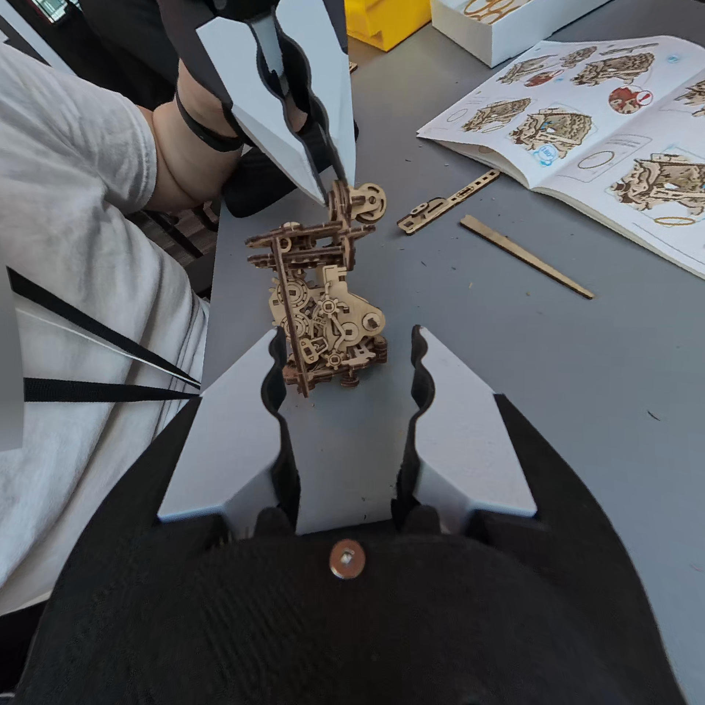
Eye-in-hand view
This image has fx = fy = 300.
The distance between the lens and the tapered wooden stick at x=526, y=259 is 18.4cm.
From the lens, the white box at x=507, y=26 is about 27.2cm away.
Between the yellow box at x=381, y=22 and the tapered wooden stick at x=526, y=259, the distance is 43.2cm.
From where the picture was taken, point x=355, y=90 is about 40.1cm away.
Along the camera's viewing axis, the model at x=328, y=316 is 15.6cm out.
